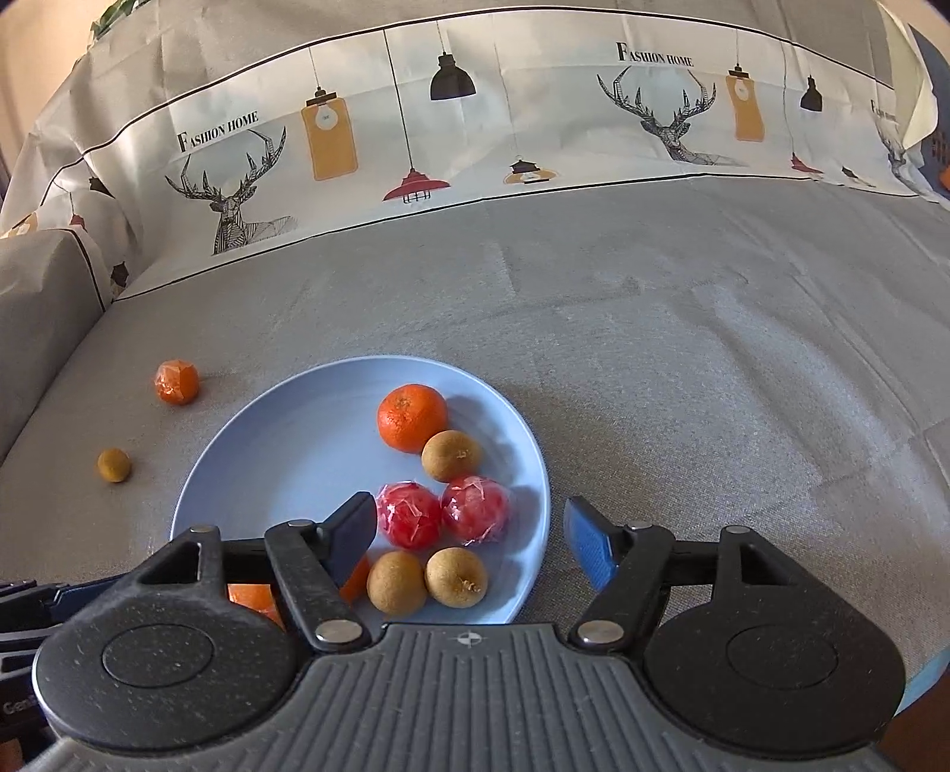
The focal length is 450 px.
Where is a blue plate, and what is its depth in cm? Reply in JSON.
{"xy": [304, 446], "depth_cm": 24.7}
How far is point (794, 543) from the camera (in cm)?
16.8
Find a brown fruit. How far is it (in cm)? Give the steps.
Position in the image: (450, 456)
Opposite edges: (422, 464), (478, 446)
Apparent size = √((478 - 422)² + (464 - 446)²) = 59 px
True size ≈ 2.9 cm
Depth = focal length × true size / apparent size = 450 × 2.9 / 59 = 22.1 cm
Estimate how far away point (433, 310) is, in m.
0.33
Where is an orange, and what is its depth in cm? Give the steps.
Position in the image: (414, 414)
Opposite edges: (384, 441), (438, 392)
Apparent size = √((438 - 384)² + (441 - 392)²) = 73 px
True size ≈ 3.8 cm
Depth = focal length × true size / apparent size = 450 × 3.8 / 73 = 23.4 cm
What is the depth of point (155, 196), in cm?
46.9
